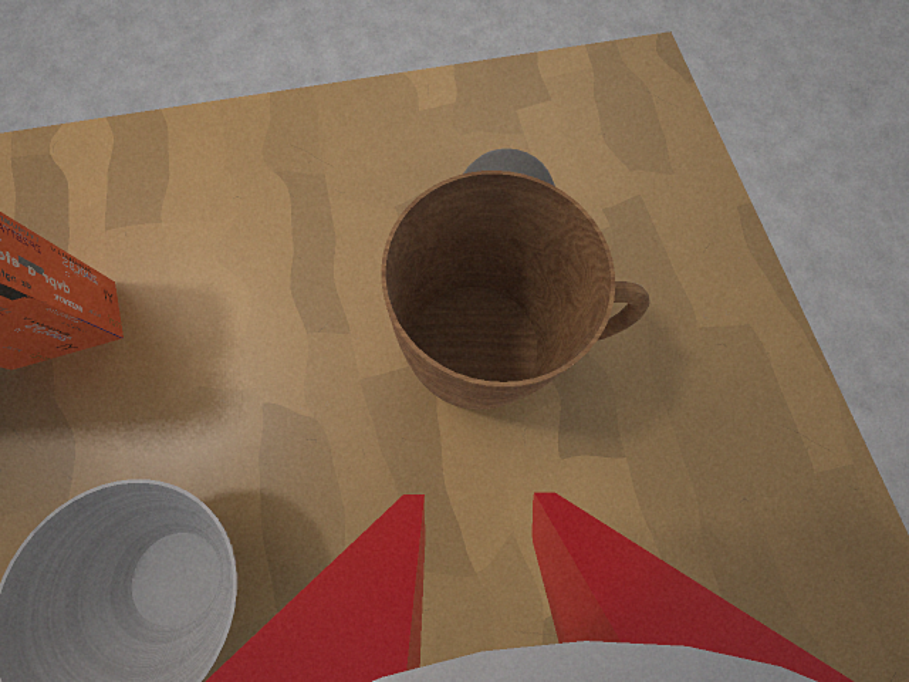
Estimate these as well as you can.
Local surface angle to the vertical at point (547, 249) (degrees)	2
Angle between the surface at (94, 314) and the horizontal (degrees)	90
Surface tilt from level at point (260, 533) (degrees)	0
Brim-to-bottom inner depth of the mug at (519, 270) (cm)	11.3
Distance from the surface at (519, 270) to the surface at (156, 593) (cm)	27.7
